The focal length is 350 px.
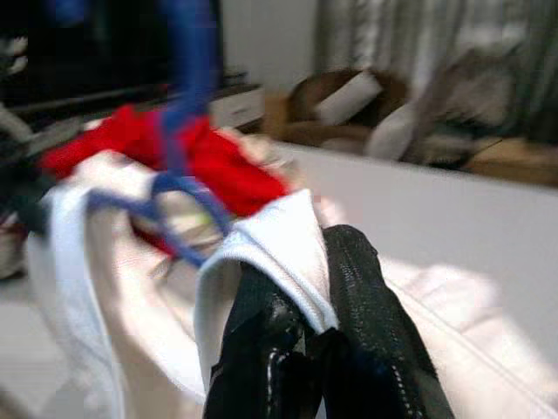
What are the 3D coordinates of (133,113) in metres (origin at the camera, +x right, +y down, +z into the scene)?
(-0.217, -0.141, 0.521)

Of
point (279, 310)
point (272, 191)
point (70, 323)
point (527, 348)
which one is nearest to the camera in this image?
point (279, 310)

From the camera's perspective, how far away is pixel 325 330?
0.200 ft

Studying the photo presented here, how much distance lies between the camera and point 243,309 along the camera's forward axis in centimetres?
6.2

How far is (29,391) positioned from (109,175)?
207mm

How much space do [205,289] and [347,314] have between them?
0.115 ft

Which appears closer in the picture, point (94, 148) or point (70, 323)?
point (70, 323)

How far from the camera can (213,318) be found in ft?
0.272

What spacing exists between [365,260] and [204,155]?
463 mm

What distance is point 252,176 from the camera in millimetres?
521

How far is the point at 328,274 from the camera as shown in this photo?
0.067 metres

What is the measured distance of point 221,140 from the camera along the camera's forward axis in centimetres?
56.8

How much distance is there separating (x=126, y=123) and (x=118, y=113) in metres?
0.038

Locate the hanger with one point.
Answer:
[187,97]

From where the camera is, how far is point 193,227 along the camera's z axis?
411 millimetres

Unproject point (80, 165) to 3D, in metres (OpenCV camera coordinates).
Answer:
(-0.230, -0.049, 0.403)

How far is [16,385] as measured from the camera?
0.290 m

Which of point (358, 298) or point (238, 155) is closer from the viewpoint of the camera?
point (358, 298)
